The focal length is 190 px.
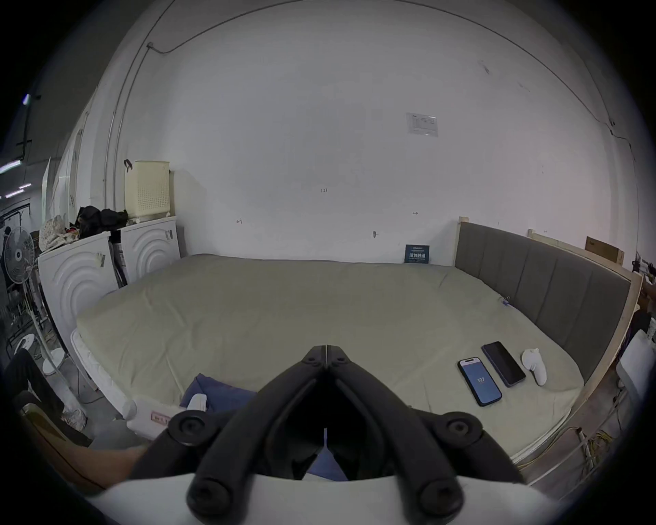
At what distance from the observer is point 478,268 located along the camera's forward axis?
84.2 cm

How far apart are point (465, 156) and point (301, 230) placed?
1317mm

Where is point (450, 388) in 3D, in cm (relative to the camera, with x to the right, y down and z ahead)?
(28.0, 28.7, 32.4)

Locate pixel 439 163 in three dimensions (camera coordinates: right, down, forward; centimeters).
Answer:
(76.1, -68.0, 107.3)

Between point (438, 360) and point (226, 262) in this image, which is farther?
point (226, 262)

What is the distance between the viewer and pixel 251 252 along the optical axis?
4.560 feet

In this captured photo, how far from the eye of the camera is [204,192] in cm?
129.5

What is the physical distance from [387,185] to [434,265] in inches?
24.19

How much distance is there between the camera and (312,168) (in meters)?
1.180

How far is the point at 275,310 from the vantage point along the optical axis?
65.3cm

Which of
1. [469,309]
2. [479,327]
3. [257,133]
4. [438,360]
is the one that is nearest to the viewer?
[438,360]

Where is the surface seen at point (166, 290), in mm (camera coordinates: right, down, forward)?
(-790, 136, 729)

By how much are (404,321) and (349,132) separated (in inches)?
45.84

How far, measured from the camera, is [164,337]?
17.02 inches

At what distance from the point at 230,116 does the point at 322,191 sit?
38.76 inches

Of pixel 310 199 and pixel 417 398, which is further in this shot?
pixel 310 199

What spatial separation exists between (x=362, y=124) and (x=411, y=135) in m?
0.339

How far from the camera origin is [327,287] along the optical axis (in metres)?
0.857

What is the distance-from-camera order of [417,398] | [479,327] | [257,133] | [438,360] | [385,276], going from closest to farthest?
[417,398], [438,360], [479,327], [385,276], [257,133]

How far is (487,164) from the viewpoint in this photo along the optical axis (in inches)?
39.58

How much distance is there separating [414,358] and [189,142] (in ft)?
6.704

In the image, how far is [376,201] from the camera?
3.945 ft

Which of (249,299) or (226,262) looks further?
(226,262)
